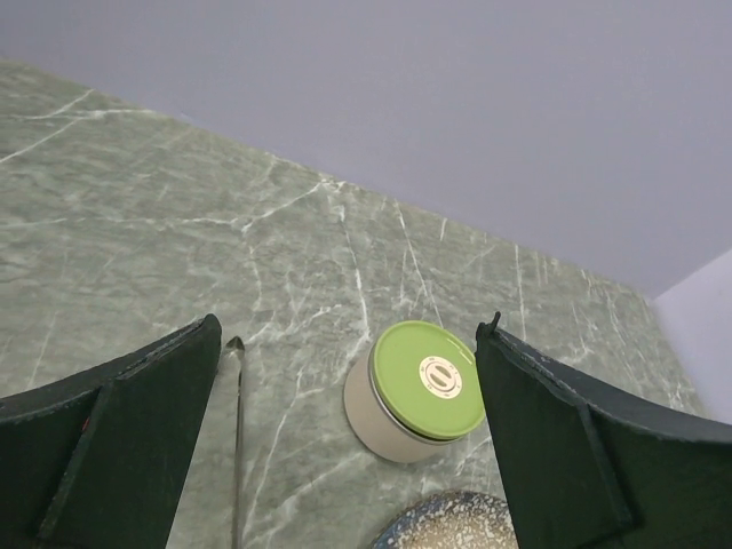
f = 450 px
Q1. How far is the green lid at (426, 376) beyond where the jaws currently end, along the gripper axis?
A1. roughly 106 millimetres

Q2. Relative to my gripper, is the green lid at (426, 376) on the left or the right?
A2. right

